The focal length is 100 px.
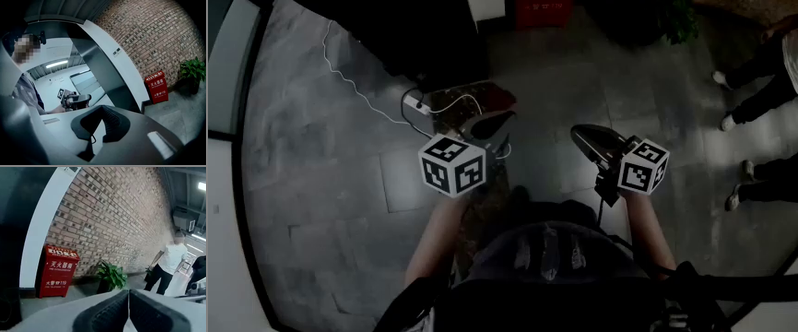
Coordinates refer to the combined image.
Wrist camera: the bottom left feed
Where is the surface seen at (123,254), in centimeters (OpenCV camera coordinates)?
(44.5, 12.1, 206.3)

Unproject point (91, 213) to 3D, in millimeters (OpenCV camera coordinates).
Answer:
(-151, -441, 1190)

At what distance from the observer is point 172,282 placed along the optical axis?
3022 mm

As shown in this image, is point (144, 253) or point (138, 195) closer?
point (138, 195)

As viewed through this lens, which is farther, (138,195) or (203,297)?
(138,195)

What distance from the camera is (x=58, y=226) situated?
1.036 meters

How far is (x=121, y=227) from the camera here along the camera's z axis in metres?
1.620

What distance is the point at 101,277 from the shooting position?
4.641 ft

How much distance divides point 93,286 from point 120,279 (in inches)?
25.50

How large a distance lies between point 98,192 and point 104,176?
0.218m

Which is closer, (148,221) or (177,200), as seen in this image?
(148,221)

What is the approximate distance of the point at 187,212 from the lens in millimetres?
2348

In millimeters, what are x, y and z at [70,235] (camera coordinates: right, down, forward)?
(-388, -167, 1168)

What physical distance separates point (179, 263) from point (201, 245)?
3.641m

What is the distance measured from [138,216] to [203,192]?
6.059 ft

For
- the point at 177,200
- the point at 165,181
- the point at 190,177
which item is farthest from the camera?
the point at 177,200

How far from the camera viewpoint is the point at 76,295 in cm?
137.4

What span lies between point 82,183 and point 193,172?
2013 mm

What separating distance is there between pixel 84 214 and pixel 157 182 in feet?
5.764

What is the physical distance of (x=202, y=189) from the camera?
3.171ft

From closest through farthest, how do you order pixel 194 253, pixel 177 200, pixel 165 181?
pixel 165 181, pixel 177 200, pixel 194 253

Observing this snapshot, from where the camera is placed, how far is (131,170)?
3.722 ft

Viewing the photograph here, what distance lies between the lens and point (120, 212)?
1439 mm
